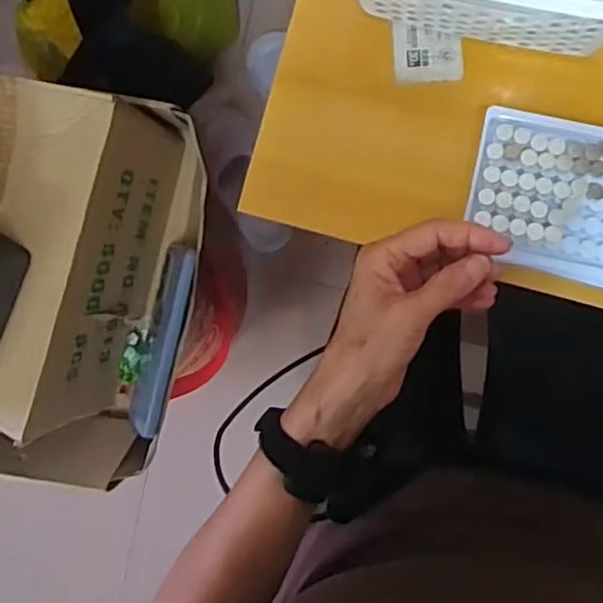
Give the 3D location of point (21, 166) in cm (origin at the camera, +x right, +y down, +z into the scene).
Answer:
(-21.2, -10.3, 51.2)

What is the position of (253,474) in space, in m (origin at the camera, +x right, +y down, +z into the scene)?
(-0.027, 0.098, 0.388)

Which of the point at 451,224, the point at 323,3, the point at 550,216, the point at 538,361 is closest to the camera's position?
the point at 451,224

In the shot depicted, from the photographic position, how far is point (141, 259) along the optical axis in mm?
605

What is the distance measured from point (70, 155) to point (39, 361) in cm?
15.2

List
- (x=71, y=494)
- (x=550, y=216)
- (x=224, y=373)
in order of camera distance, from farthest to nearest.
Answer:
(x=71, y=494)
(x=224, y=373)
(x=550, y=216)

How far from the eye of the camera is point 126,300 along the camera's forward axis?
0.598m

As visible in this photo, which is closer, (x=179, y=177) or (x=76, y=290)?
(x=76, y=290)

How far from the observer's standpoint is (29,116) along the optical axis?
499 mm

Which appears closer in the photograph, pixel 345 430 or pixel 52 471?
pixel 345 430

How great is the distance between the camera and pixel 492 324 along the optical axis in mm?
606

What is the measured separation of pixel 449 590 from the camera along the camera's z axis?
1.148 feet

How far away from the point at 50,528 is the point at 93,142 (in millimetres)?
862

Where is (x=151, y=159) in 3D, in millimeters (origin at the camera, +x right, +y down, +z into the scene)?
(-129, -123, 571)

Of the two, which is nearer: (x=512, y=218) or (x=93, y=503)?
(x=512, y=218)

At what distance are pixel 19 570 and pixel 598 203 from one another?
1.078 metres

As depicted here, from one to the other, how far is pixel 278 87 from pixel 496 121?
0.160m

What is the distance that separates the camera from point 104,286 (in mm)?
552

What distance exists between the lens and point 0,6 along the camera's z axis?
1044mm

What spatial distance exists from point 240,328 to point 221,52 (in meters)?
0.407

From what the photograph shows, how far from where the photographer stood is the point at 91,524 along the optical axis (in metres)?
1.159

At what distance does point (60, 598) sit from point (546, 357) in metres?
0.919

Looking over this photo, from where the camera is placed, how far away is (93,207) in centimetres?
49.8
